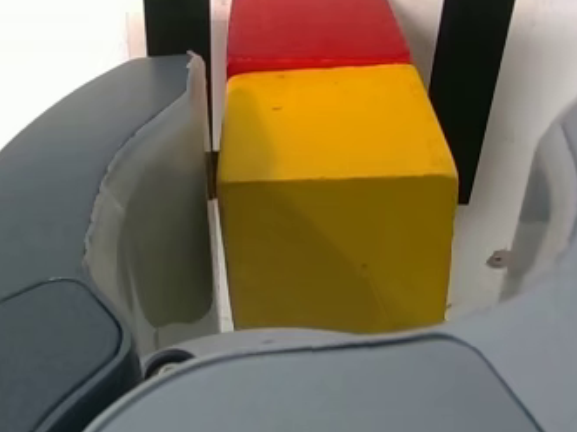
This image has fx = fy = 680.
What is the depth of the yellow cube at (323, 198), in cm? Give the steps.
Real size ≈ 4.1 cm
Edge pixels: (218, 198), (455, 198)
Apparent size = 455 − 218 = 237 px
Distance from the camera = focal length × real size ÷ apparent size = 680 × 4.1 ÷ 237 = 11.8 cm
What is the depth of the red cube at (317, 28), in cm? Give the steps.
Real size ≈ 4.0 cm
Edge pixels: (229, 36), (395, 22)
Apparent size = √((395 − 229)² + (36 − 22)²) = 167 px
Distance from the camera = focal length × real size ÷ apparent size = 680 × 4.0 ÷ 167 = 16.3 cm
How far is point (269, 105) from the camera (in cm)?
13.5
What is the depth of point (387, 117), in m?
0.128
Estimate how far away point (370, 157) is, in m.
0.119
